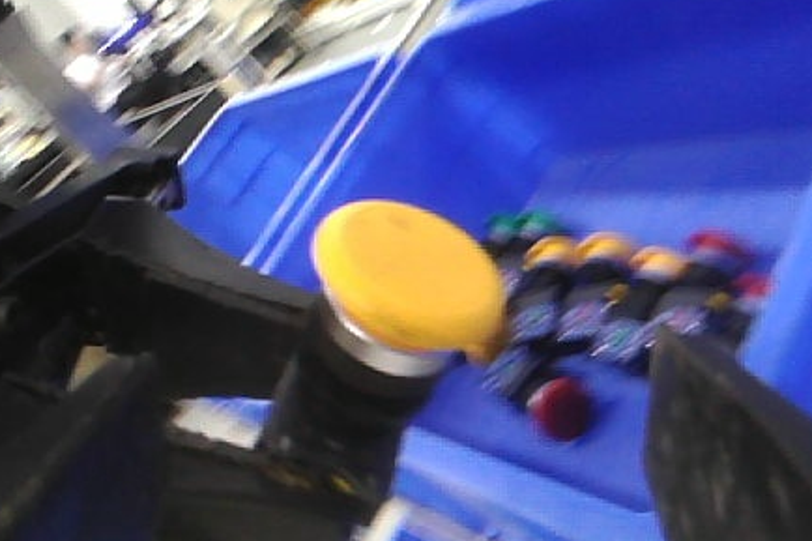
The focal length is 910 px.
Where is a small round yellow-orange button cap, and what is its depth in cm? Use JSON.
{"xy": [401, 270], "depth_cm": 16.0}
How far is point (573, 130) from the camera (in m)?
0.741
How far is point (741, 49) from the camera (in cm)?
56.6
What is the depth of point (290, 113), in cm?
104.6
